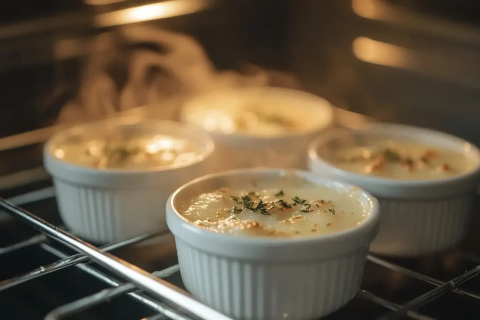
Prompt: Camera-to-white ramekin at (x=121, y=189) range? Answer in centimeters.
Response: about 48.6 cm

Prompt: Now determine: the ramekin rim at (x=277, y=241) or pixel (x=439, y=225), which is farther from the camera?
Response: pixel (x=439, y=225)

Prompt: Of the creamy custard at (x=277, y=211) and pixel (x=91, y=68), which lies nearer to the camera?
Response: the creamy custard at (x=277, y=211)

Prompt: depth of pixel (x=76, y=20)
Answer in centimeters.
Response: about 54.8 cm

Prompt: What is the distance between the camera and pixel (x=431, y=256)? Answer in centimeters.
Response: about 50.6 cm

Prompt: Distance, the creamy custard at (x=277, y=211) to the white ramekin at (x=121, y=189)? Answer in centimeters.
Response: about 8.5 cm

